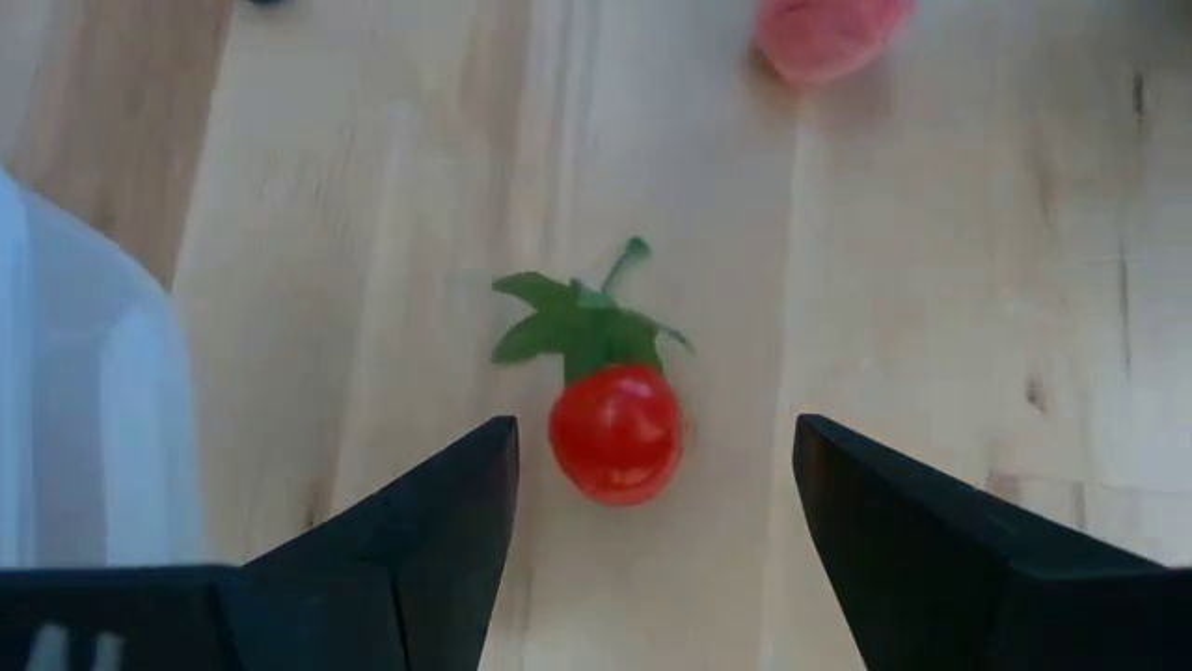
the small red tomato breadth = 2.5 centimeters.
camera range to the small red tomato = 11.1 centimeters.
